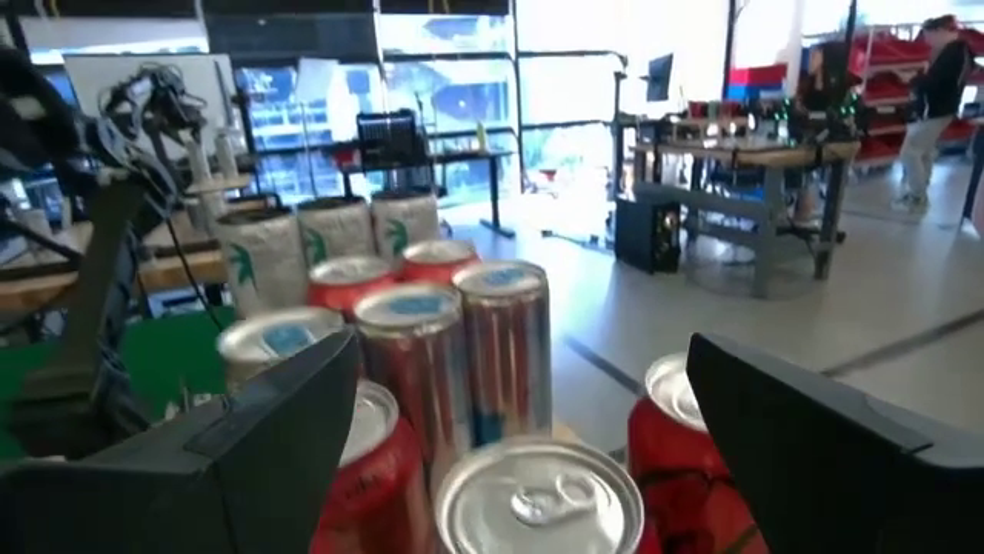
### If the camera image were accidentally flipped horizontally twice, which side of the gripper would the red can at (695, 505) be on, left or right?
Right

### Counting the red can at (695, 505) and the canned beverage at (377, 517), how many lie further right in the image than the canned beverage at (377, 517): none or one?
One

